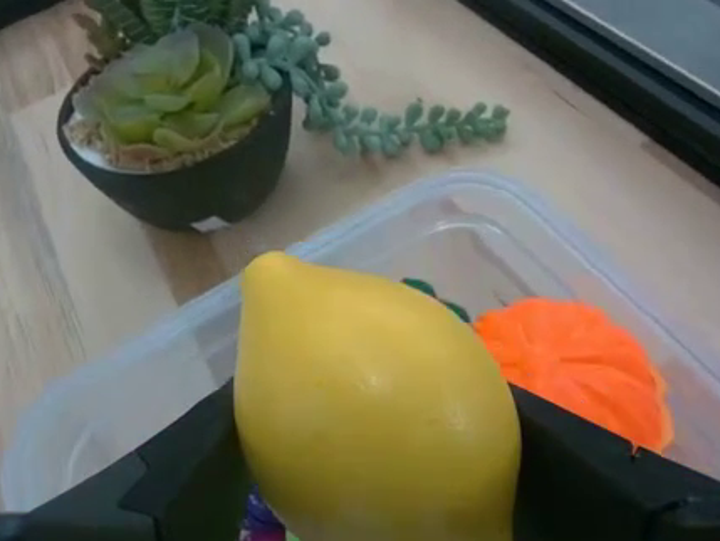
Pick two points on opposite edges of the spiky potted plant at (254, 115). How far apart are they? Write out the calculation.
True size: about 20.2 cm
Endpoints: (59, 115), (507, 115)
Size in the image = 507 - 59 = 448 px
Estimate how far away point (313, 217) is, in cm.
25.9
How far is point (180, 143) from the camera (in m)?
0.193
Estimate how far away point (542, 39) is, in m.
0.286
